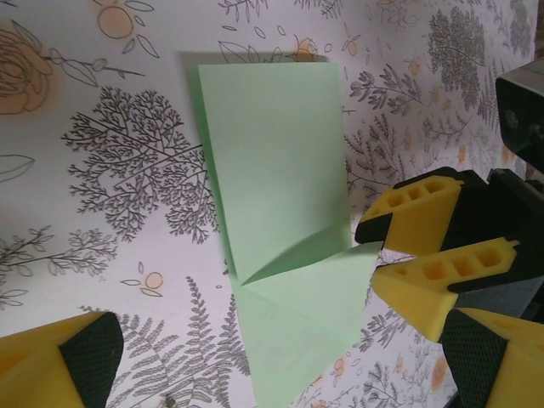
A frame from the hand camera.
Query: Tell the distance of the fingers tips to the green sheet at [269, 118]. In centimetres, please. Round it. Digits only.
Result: 11
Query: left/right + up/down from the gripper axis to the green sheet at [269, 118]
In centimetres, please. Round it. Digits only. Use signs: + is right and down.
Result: -1, -4
